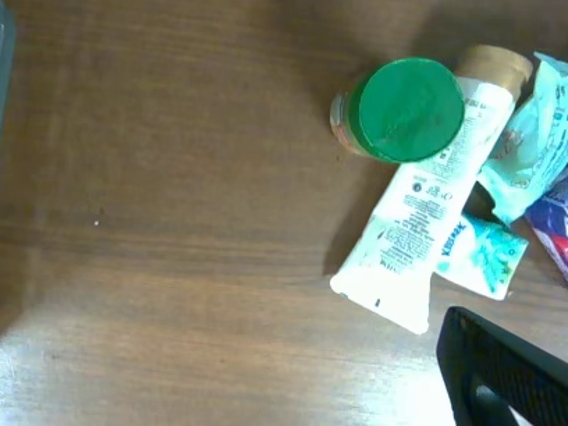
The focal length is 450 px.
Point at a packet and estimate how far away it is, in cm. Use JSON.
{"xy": [545, 131], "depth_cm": 31.2}
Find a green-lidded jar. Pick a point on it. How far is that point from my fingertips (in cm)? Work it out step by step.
Where the fingertips would meet: at (216, 336), depth ≈ 9.5 cm
Green-lidded jar: at (396, 119), depth ≈ 27.8 cm
Forward = object depth - fingertip depth = 27.8 - 9.5 = 18.3 cm
Right of the fingertips ≈ 10.9 cm
Down from the fingertips ≈ -6.9 cm
Distance = √(forward² + right² + down²) = √(18.3² + 10.9² + (-6.9)²) = 22.4 cm
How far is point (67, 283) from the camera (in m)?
0.380
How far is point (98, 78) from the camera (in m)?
0.362
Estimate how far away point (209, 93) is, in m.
0.362
